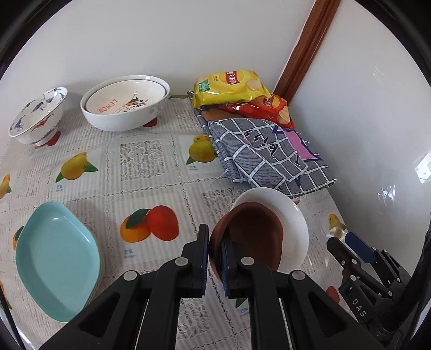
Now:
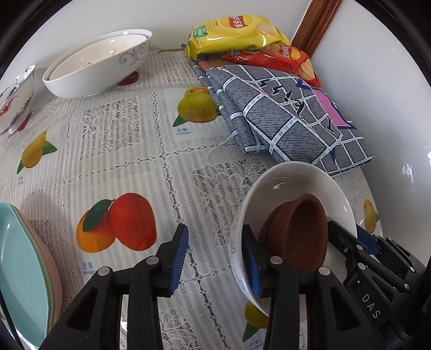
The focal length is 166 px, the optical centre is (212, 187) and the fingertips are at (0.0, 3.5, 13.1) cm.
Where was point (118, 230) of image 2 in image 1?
[153, 228]
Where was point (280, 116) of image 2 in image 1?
[255, 160]
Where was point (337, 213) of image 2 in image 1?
[292, 225]
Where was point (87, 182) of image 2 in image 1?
[128, 196]
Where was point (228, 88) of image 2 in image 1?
[223, 140]
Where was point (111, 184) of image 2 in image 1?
[147, 199]
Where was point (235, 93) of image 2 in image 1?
[228, 143]
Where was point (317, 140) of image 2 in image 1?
[277, 174]
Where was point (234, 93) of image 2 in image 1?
[227, 143]
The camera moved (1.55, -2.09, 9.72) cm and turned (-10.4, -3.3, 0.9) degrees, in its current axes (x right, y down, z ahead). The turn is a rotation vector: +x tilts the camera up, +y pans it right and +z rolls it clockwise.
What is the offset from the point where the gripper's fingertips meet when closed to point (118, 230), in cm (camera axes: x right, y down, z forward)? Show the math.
Same point in image 1: (153, 228)
Lens distortion: too large to triangulate
Depth by eye ≈ 12.6 cm
Right of the camera ≈ -8.3 cm
Down from the camera ≈ 3.8 cm
Offset = (right, down, depth) - fingertips = (-8.3, 3.8, 12.6) - (0.0, 3.5, 13.1) = (-8.3, 0.3, -0.5) cm
Between the fingers? no
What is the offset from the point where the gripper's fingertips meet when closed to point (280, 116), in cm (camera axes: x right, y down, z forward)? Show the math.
Same point in image 1: (255, 160)
Lens distortion: too large to triangulate
Depth by eye ≈ 13.7 cm
Right of the camera ≈ 6.4 cm
Down from the camera ≈ -6.7 cm
Offset = (right, down, depth) - fingertips = (6.4, -6.7, 13.7) - (0.0, 3.5, 13.1) = (6.4, -10.2, 0.6) cm
Between the fingers? no
